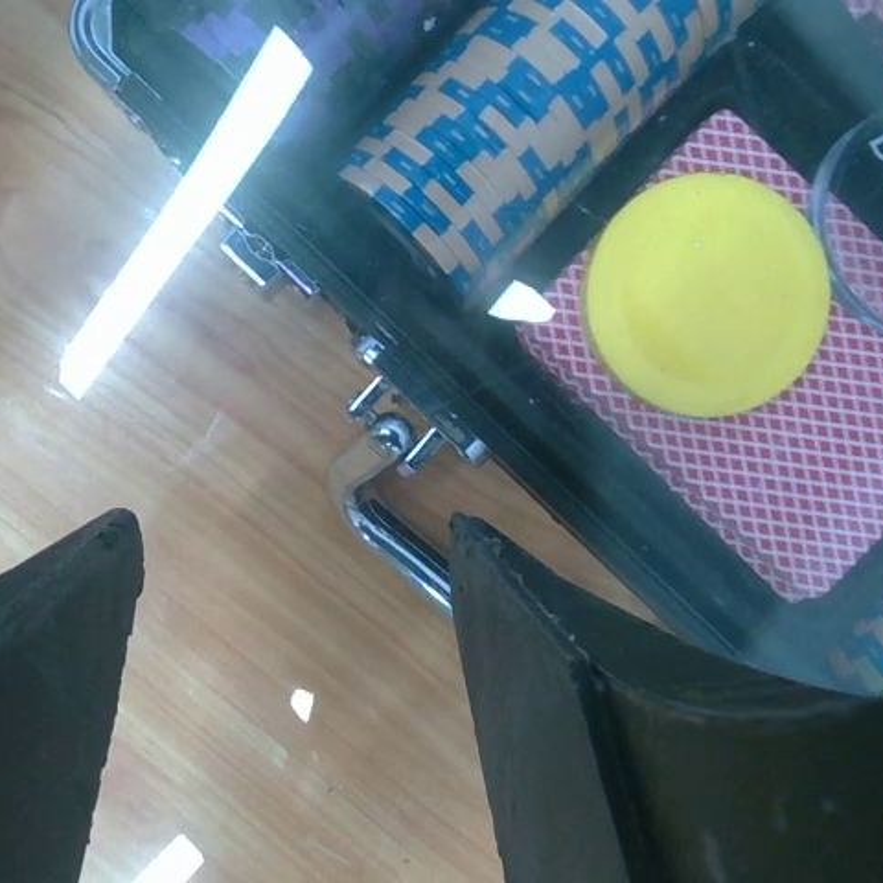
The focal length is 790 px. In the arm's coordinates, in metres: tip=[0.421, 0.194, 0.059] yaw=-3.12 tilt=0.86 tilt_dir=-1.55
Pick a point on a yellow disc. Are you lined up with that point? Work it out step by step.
Yellow disc: pixel (705, 297)
Spot straight below the gripper: (305, 508)
Error right in the image ≈ 0.083 m
Error up in the image ≈ 0.045 m
Image right, in the arm's axes = (cos(yaw), sin(yaw)) = (cos(-3.12), sin(-3.12)) = (-1.000, -0.022)
Image up, in the arm's axes = (-sin(yaw), cos(yaw)) = (0.022, -1.000)
Move = error right · image right + error up · image up = 0.083 · (-1.000, -0.022) + 0.045 · (0.022, -1.000) = (-0.082, -0.047) m
Goal = tip + move = (0.421, 0.194) + (-0.082, -0.047) = (0.339, 0.147) m
Distance to move = √((-0.082)² + (-0.047)²) = 0.095 m
Lined up (within 0.02 m)? 0.095 ≥ 0.02, so no
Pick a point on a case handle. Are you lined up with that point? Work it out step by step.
Case handle: pixel (378, 514)
Spot straight below the gripper: (305, 508)
Error right in the image ≈ 0.017 m
Error up in the image ≈ 0.000 m
Image right, in the arm's axes = (cos(yaw), sin(yaw)) = (cos(-3.12), sin(-3.12)) = (-1.000, -0.022)
Image up, in the arm's axes = (-sin(yaw), cos(yaw)) = (0.022, -1.000)
Move = error right · image right + error up · image up = 0.017 · (-1.000, -0.022) + 0.000 · (0.022, -1.000) = (-0.017, 0.000) m
Goal = tip + move = (0.421, 0.194) + (-0.017, 0.000) = (0.404, 0.194) m
Distance to move = √((-0.017)² + 0.000²) = 0.017 m
Lined up (within 0.02 m)? 0.017 < 0.02, so yes
